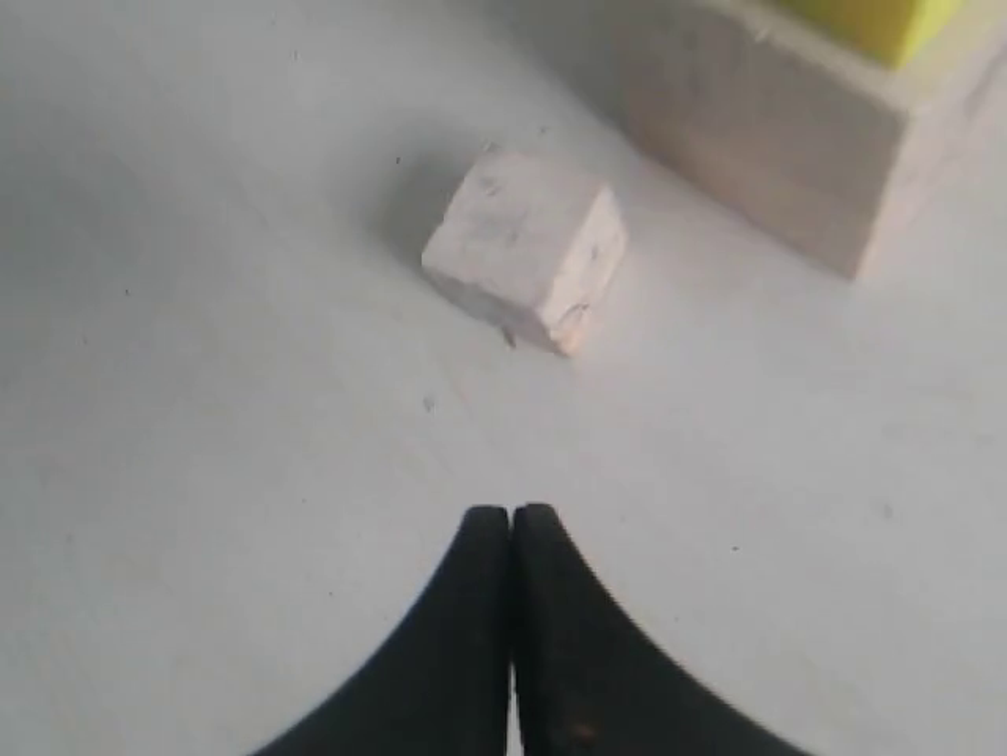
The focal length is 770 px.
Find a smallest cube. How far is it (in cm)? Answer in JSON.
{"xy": [526, 251], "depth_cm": 20.5}
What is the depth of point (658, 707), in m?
0.067
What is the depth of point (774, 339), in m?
0.217
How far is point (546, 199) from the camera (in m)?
0.208
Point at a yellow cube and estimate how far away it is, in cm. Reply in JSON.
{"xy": [889, 30], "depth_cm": 13.3}
